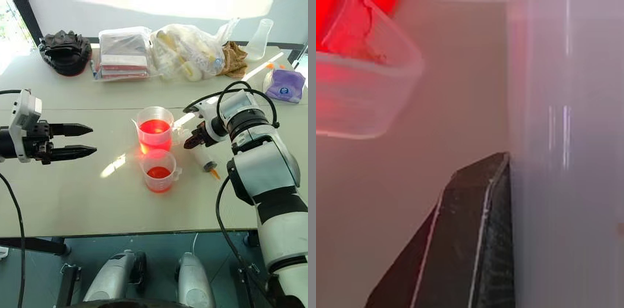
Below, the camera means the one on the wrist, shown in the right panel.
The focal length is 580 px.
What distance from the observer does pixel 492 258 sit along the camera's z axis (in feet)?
0.234

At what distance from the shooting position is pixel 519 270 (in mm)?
86

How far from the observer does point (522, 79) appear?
0.271 ft

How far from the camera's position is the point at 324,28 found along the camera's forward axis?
0.108 meters

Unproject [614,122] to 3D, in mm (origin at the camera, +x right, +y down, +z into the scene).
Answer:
(19, -4, 75)

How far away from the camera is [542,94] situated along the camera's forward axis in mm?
79

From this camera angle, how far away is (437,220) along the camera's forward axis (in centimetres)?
7.5

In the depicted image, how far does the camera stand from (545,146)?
80 millimetres

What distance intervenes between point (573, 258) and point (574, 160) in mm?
14

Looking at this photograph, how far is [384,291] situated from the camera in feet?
0.224

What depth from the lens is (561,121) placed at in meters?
0.078

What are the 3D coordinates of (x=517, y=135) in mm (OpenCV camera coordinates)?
(7, -3, 84)

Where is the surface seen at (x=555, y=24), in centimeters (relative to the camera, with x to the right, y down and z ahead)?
(1.2, -1.7, 7.7)
